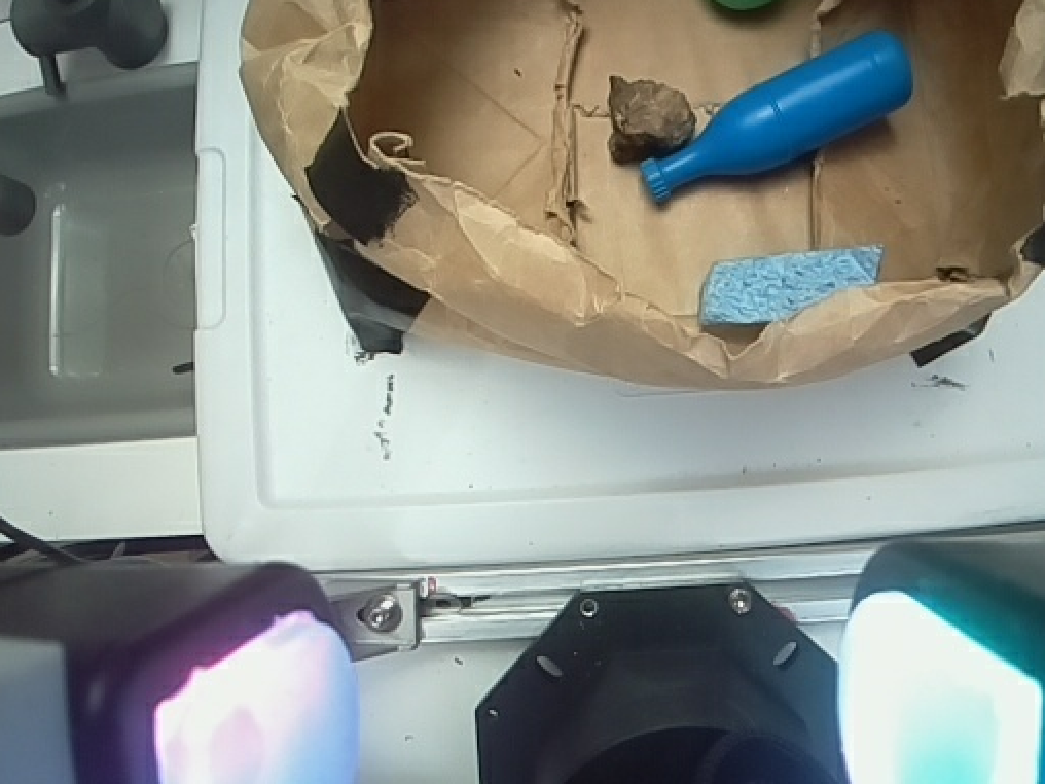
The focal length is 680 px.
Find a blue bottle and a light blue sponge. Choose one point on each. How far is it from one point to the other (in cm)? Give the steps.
Blue bottle: pixel (782, 114), depth ≈ 26.2 cm
Light blue sponge: pixel (790, 284), depth ≈ 26.0 cm
Difference across the image ≈ 6.7 cm
Depth difference = 26.2 - 26.0 = 0.2 cm
Straight-line distance = √(difference across the image² + depth difference²) = √(6.7² + 0.2²) = 6.7 cm
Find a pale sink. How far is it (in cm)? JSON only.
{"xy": [62, 303], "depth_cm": 38.2}
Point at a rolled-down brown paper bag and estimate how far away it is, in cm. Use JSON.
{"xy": [301, 48], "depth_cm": 20.4}
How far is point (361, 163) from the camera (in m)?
0.166
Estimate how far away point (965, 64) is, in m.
0.268
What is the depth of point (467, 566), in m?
0.287
